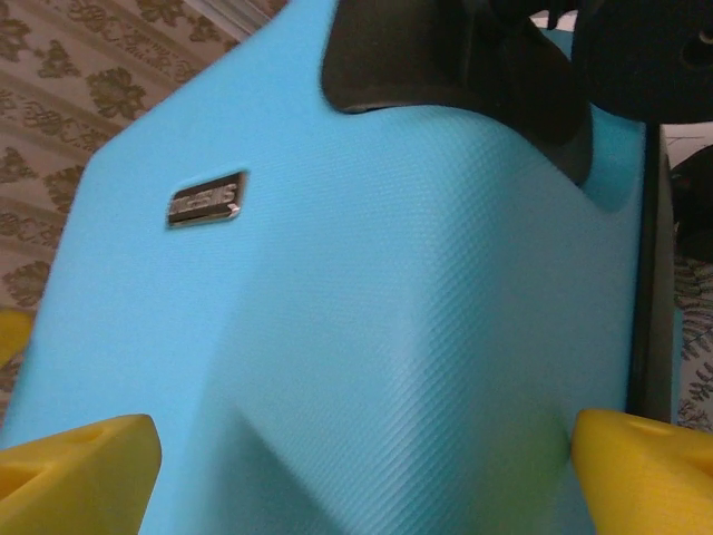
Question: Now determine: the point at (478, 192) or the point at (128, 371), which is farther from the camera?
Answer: I think the point at (128, 371).

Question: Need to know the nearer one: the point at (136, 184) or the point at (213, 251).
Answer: It looks like the point at (213, 251) is nearer.

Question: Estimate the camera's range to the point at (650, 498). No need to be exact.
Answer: The point at (650, 498) sits about 7 centimetres away.

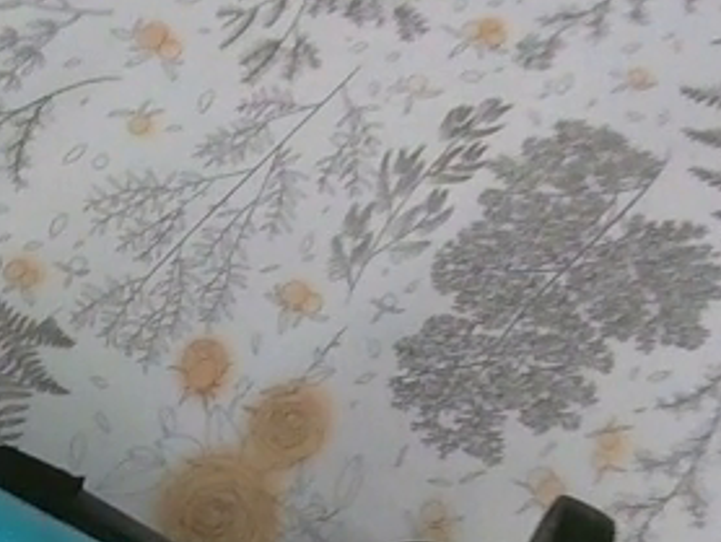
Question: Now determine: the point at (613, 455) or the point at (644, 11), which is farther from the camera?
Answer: I think the point at (644, 11).

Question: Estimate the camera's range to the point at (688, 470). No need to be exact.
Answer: The point at (688, 470) sits about 38 centimetres away.

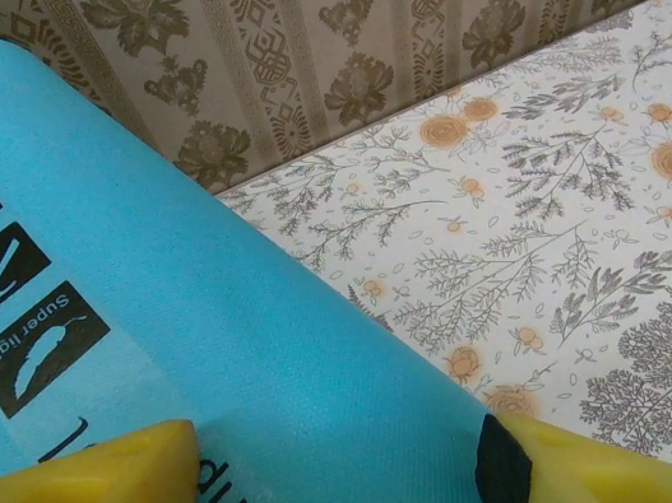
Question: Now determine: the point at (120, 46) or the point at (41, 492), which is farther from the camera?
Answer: I think the point at (120, 46).

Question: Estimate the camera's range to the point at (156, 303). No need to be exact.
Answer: The point at (156, 303) sits about 11 centimetres away.

